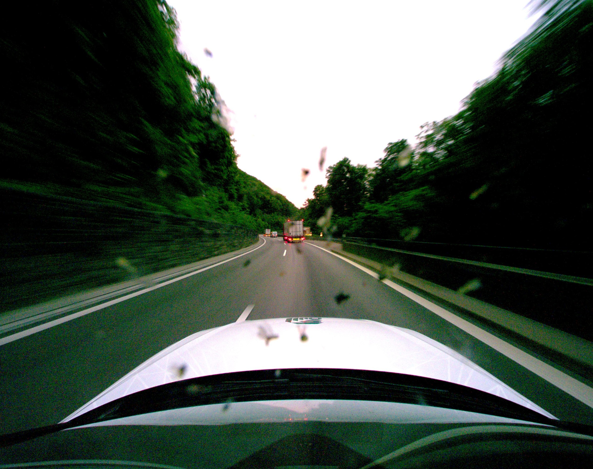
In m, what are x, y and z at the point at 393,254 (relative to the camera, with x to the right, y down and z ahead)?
(3.68, 0.85, 8.76)

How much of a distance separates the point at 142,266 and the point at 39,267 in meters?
3.38

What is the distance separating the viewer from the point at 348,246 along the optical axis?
53.1 feet

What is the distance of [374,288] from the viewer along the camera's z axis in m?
6.07

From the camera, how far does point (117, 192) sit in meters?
12.3

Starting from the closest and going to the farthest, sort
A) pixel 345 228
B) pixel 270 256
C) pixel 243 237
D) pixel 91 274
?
pixel 91 274, pixel 270 256, pixel 243 237, pixel 345 228

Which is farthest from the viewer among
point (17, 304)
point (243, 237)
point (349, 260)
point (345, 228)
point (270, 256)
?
point (345, 228)

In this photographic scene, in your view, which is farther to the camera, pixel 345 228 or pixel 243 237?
pixel 345 228

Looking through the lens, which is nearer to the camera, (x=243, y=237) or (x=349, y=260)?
(x=349, y=260)

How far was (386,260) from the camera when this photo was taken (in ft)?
31.1

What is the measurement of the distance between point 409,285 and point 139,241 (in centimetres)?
952

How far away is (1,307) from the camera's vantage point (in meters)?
4.49

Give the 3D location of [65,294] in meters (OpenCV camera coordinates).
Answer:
(-6.03, 1.55, 5.69)

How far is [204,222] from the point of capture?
48.1 feet

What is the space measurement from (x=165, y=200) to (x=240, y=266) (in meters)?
11.3

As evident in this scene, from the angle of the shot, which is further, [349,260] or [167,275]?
[349,260]

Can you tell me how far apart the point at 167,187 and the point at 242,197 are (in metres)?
46.2

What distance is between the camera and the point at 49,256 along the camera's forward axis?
541cm

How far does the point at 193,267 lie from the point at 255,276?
4.76 m

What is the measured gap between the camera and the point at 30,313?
15.1 ft

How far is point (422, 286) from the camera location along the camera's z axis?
5.65 meters

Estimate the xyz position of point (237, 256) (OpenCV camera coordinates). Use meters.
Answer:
(-4.69, 1.73, 16.52)

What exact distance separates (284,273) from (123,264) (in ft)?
18.4
